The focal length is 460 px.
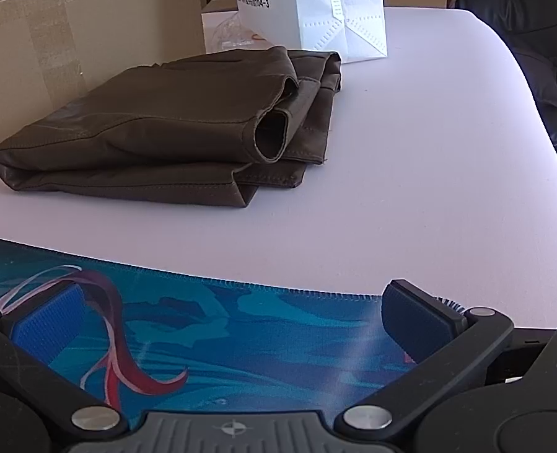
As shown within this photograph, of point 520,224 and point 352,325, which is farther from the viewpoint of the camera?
point 520,224

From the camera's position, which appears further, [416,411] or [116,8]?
[116,8]

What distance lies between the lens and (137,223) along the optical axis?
266 mm

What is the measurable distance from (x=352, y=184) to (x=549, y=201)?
0.400 feet

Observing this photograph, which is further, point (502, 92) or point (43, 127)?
point (502, 92)

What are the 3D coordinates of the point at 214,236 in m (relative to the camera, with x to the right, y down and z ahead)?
(-0.034, 0.005, 0.249)

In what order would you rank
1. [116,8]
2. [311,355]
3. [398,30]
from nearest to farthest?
[311,355]
[116,8]
[398,30]

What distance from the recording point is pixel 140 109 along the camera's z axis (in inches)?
12.00

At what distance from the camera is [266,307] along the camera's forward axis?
0.202 meters

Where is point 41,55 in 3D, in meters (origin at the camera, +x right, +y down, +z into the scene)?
(-0.236, -0.169, 0.399)

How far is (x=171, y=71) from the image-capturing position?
1.283 ft

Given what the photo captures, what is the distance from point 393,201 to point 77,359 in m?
0.184

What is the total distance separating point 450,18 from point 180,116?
1.860 feet

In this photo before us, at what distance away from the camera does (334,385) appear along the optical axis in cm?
16.4

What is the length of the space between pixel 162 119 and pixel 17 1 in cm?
25.2

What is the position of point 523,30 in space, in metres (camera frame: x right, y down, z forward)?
(0.778, -0.575, 1.202)

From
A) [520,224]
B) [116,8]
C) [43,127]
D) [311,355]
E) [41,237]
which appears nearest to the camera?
[311,355]

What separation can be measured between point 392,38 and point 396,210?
0.389 meters

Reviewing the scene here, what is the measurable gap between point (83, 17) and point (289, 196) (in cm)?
32.1

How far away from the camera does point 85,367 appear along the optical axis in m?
0.177

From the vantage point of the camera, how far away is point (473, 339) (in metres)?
0.082

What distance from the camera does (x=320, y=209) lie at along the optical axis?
10.25 inches

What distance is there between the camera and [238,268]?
22.5 centimetres
